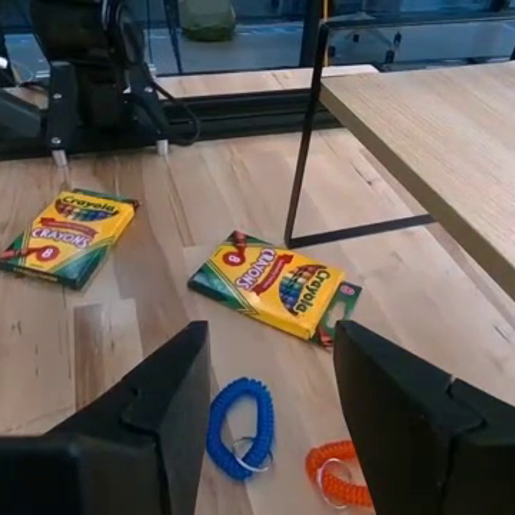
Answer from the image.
**Question:** How far would the fingers have to move in a straight line to touch the blue coil at (245,386)? Roughly is fine. Tell me briefly.
**Answer:** 19 centimetres.

**Question:** Tool tip moves 3.9 centimetres along its heading. Still short of the orange coil at (346,492) afterwards? (yes/no)
**Answer:** Yes

**Question:** What left/right and up/down correction puts the orange coil at (346,492) dead ahead of the jaws? Roughly is fine. Answer in a sentence.
**Answer:** Correction is 4 centimetres right and 14 centimetres down.

